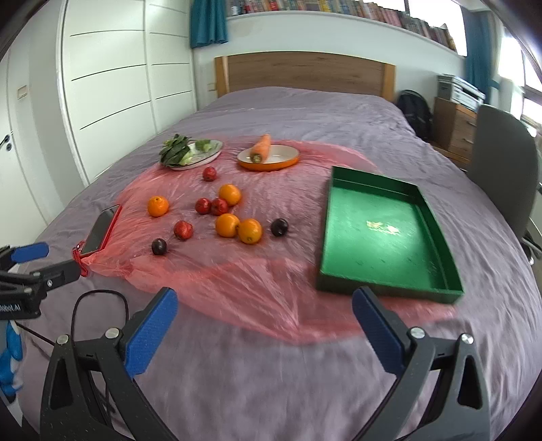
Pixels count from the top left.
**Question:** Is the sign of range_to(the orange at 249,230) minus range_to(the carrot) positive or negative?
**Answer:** negative

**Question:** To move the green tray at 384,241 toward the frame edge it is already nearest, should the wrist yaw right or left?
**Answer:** left

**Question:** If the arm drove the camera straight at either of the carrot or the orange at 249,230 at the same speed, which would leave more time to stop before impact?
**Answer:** the carrot

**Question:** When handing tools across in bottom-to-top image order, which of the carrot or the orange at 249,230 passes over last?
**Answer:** the carrot

